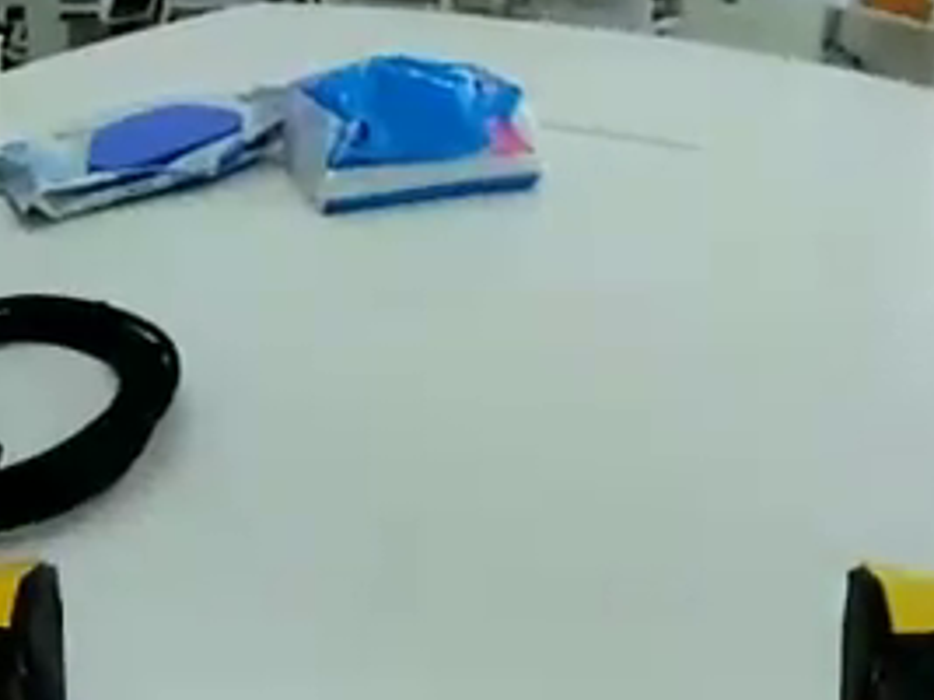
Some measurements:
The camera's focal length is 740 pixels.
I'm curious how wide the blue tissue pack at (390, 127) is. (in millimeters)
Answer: 82 millimeters
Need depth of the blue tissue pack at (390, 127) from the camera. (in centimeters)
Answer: 40.7 centimeters
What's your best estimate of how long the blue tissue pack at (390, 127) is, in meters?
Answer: 0.149 meters
